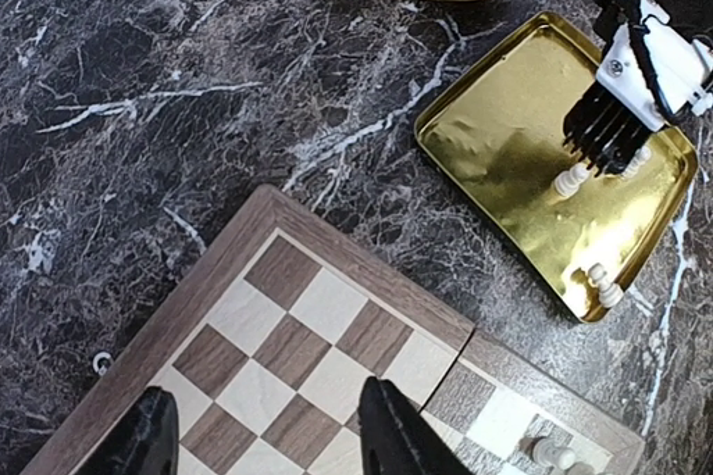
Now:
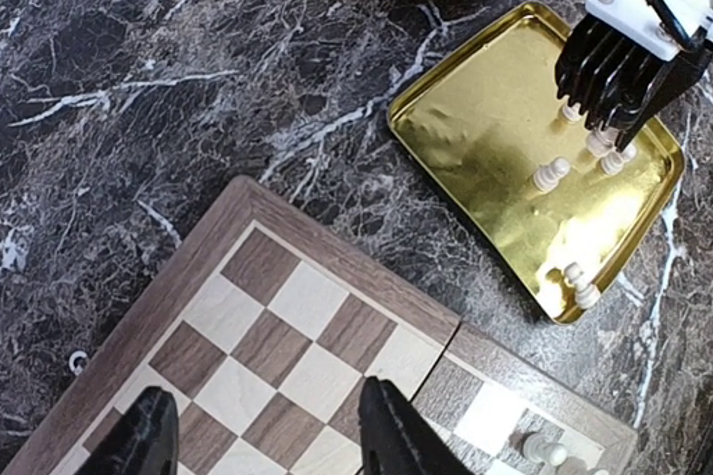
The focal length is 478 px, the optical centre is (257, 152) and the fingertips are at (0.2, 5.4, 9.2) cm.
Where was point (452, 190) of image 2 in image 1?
[479, 200]
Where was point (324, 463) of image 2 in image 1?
[340, 463]
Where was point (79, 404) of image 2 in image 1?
[103, 404]
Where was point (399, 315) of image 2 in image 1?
[415, 321]
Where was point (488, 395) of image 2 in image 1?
[499, 400]
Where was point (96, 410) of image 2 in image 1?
[119, 409]
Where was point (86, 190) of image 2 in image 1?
[113, 197]
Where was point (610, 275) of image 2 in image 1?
[631, 275]
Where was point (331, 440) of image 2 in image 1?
[348, 441]
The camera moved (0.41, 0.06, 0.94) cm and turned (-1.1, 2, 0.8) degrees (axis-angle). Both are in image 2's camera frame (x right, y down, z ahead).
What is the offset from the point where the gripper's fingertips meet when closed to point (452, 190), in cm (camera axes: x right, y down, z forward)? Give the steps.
In image 1: (479, 200)
Lens distortion: too large to triangulate
Estimated depth ≈ 26.7 cm
Right of the camera ≈ 11.5 cm
Down from the camera ≈ 2.3 cm
Offset = (right, down, depth) - fingertips = (11.5, 2.3, 26.7) - (0.2, 5.4, 9.2) = (11.3, -3.1, 17.5) cm
Is that point where the fingertips would close? no
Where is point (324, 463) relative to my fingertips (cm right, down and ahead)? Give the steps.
In image 1: (340, 463)
Lens distortion: too large to triangulate
Estimated depth ≈ 19.7 cm
Right of the camera ≈ 3.2 cm
Down from the camera ≈ 15.1 cm
Offset = (right, down, depth) - fingertips = (3.2, 15.1, 19.7) - (0.2, 5.4, 9.2) = (3.0, 9.7, 10.5) cm
Is that point where the fingertips would close? no
